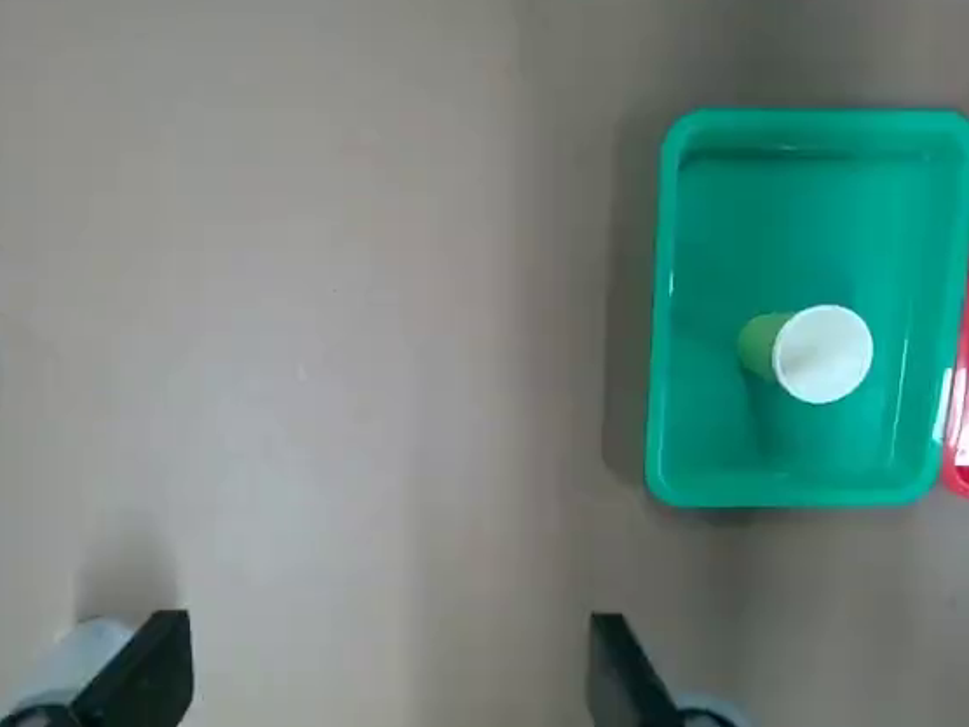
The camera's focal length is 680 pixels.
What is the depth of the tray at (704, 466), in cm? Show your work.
True size ≈ 33.6 cm
Edge pixels: (801, 507), (823, 110)
Size in pixels = √((823 − 801)² + (507 − 110)²) = 398 px
Depth = focal length × true size / size in pixels = 680 × 33.6 / 398 = 57.4 cm
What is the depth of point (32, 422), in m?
0.61
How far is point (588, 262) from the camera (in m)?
0.59
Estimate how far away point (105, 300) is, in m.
0.59
